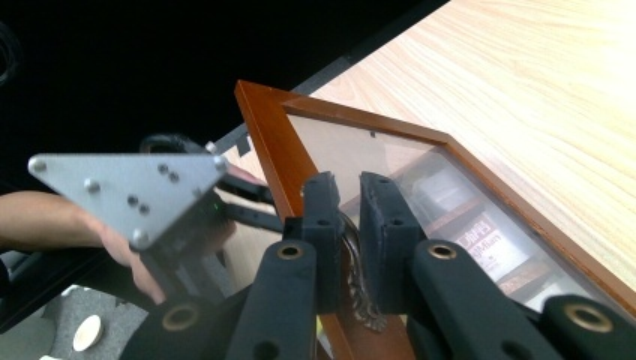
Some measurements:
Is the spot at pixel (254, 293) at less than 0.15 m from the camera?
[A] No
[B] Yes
B
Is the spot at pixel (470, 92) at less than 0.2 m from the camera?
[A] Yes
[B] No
B
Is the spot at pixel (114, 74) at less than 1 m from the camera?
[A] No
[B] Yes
B
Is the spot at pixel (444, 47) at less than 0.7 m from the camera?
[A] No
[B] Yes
B
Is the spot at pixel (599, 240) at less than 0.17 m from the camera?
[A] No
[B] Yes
A
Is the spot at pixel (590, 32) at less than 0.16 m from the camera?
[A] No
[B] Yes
A
